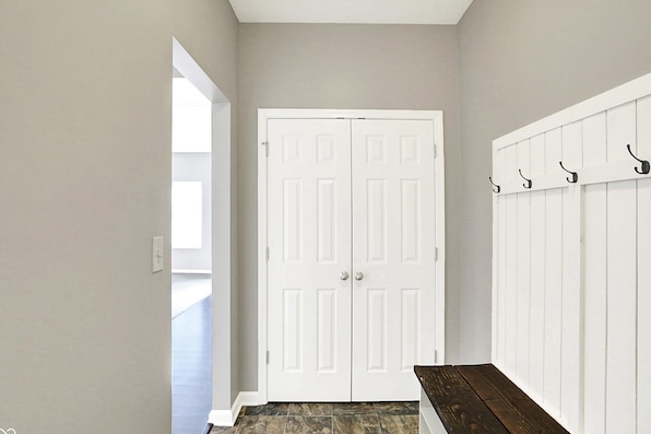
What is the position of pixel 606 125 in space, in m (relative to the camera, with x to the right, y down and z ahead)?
(0.90, -0.29, 1.10)

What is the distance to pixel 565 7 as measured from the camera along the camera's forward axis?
1337 millimetres

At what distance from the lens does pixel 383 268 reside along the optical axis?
2472 millimetres

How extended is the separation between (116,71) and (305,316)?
1.88 metres

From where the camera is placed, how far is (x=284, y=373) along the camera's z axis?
2.48 m

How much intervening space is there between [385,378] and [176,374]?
1826 mm

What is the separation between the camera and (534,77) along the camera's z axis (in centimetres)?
155

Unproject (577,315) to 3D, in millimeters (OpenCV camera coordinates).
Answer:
(887, 346, 1210)

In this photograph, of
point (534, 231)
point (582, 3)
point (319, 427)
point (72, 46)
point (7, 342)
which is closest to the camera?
point (7, 342)

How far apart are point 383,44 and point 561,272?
193 centimetres

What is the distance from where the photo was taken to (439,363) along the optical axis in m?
2.46

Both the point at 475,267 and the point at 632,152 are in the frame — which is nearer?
the point at 632,152

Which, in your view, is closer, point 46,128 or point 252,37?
point 46,128

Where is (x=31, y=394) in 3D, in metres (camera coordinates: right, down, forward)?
(-0.62, 0.37, 0.76)

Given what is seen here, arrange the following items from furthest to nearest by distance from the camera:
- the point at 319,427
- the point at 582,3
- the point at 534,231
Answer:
1. the point at 319,427
2. the point at 534,231
3. the point at 582,3

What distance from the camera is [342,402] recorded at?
2.47 metres

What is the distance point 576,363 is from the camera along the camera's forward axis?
1.22 metres

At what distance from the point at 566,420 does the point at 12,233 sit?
68.5 inches

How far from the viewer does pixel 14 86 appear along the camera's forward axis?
71 cm

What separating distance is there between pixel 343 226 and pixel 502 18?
1527 millimetres

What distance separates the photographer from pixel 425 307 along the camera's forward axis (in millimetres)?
2478

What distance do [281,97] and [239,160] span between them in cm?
53

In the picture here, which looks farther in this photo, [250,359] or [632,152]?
[250,359]
